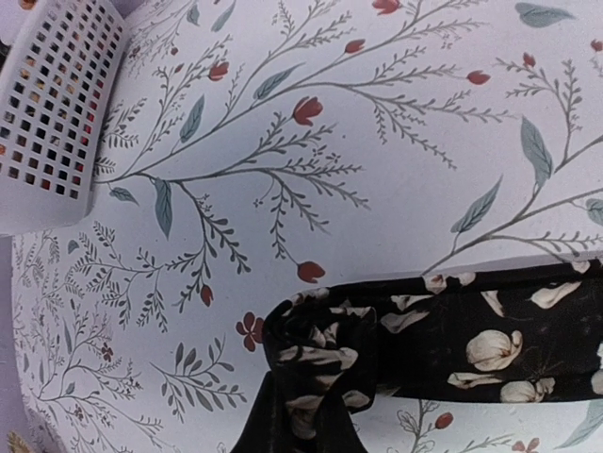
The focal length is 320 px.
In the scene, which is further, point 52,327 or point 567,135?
point 52,327

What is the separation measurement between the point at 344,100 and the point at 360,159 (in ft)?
0.10

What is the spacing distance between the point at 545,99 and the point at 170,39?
254mm

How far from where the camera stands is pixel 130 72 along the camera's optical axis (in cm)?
23.2

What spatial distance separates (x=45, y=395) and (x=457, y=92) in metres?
0.42

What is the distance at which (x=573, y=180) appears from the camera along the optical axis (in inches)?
3.60

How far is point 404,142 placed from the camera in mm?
124

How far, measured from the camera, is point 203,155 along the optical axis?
0.17 metres

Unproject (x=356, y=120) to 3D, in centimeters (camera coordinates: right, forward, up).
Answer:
(2.5, 13.5, 4.5)

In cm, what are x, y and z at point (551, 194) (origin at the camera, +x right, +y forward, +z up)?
(9.5, 9.5, 1.0)

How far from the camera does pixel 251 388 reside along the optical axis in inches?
5.30

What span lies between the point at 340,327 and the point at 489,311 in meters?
0.05

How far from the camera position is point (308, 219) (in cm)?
13.7

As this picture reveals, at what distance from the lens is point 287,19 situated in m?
0.16

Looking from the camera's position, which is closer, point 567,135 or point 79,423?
point 567,135

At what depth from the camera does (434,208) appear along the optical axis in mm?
115

